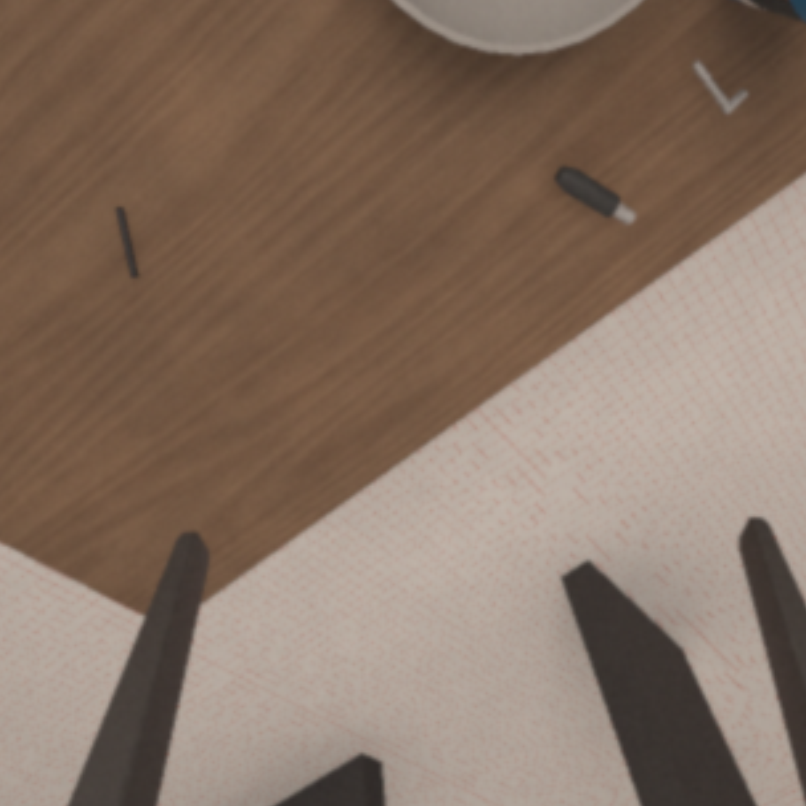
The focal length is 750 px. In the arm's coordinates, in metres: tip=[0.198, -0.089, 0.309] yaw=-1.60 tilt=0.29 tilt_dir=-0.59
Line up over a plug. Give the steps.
Plug: pixel (592, 194)
Where the gripper would land: (374, 126)
Error right in the image ≈ 0.106 m
Error up in the image ≈ -0.037 m
Image right, in the arm's axes = (cos(yaw), sin(yaw)) = (cos(-1.60), sin(-1.60)) = (-0.029, -1.000)
Image up, in the arm's axes = (-sin(yaw), cos(yaw)) = (1.000, -0.029)
Move = error right · image right + error up · image up = 0.106 · (-0.029, -1.000) + (-0.037) · (1.000, -0.029) = (-0.040, -0.105) m
New position = tip + move = (0.198, -0.089) + (-0.040, -0.105) = (0.158, -0.194) m
Distance to move = √((-0.040)² + (-0.105)²) = 0.112 m
Lined up before the move (within 0.02 m)? 0.112 ≥ 0.02, so no
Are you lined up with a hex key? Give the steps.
Hex key: pixel (714, 88)
Where the gripper would land: (374, 126)
Error right in the image ≈ 0.167 m
Error up in the image ≈ 0.009 m
Image right, in the arm's axes = (cos(yaw), sin(yaw)) = (cos(-1.60), sin(-1.60)) = (-0.029, -1.000)
Image up, in the arm's axes = (-sin(yaw), cos(yaw)) = (1.000, -0.029)
Move = error right · image right + error up · image up = 0.167 · (-0.029, -1.000) + 0.009 · (1.000, -0.029) = (0.004, -0.167) m
New position = tip + move = (0.198, -0.089) + (0.004, -0.167) = (0.202, -0.256) m
Distance to move = √(0.004² + (-0.167)²) = 0.167 m
Lined up (within 0.02 m)? 0.167 ≥ 0.02, so no
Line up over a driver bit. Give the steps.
Driver bit: pixel (125, 242)
Where the gripper would land: (374, 126)
Error right in the image ≈ -0.124 m
Error up in the image ≈ -0.046 m
Image right, in the arm's axes = (cos(yaw), sin(yaw)) = (cos(-1.60), sin(-1.60)) = (-0.029, -1.000)
Image up, in the arm's axes = (-sin(yaw), cos(yaw)) = (1.000, -0.029)
Move = error right · image right + error up · image up = -0.124 · (-0.029, -1.000) + (-0.046) · (1.000, -0.029) = (-0.042, 0.125) m
New position = tip + move = (0.198, -0.089) + (-0.042, 0.125) = (0.156, 0.036) m
Distance to move = √((-0.042)² + 0.125²) = 0.132 m
Lined up before the move (within 0.02 m)? 0.132 ≥ 0.02, so no
